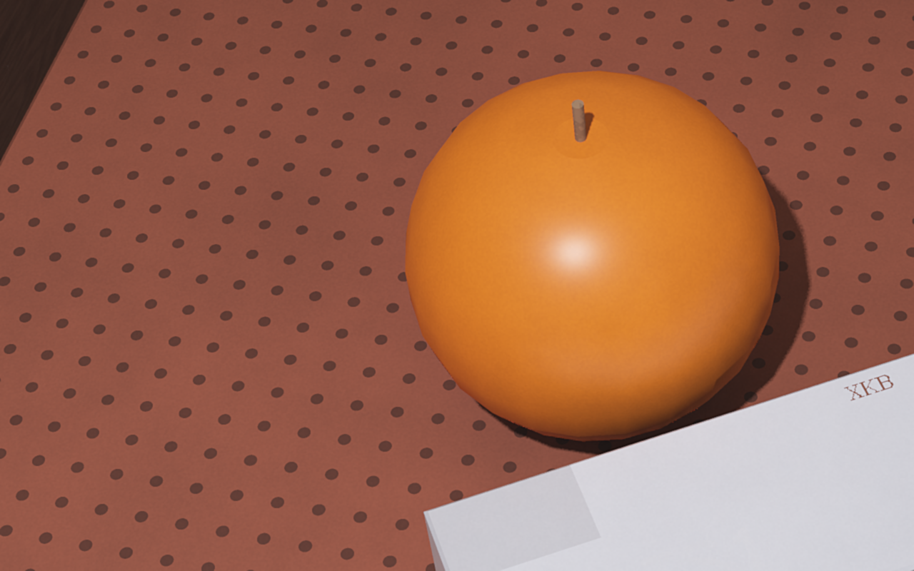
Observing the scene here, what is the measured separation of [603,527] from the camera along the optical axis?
17.80 inches

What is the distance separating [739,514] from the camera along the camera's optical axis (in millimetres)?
451

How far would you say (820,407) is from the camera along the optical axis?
1.526ft

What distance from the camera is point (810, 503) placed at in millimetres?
450

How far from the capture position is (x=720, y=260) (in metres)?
0.47

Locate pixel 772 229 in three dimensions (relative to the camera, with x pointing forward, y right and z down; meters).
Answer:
(0.483, 0.068, -0.012)

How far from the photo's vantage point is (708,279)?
0.46 metres

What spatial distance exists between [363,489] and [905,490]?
12.7 cm

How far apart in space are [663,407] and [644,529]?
1.40 inches

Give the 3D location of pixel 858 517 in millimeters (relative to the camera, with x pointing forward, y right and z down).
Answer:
(447, 80, 46)

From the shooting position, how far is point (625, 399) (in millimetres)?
470

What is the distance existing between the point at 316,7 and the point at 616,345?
0.19 meters

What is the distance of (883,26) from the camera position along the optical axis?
58.6 cm

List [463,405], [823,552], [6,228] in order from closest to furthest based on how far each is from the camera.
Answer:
[823,552] → [463,405] → [6,228]

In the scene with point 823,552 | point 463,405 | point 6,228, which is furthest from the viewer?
point 6,228

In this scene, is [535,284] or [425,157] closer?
[535,284]

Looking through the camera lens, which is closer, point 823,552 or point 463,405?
point 823,552

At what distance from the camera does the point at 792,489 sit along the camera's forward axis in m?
0.45

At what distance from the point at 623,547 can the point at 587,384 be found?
0.04 meters

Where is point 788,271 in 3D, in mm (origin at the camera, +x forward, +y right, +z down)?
(537, 80, -3)

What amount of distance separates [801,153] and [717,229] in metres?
0.10

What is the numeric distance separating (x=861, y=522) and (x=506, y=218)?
0.311ft

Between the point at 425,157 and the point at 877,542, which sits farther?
the point at 425,157
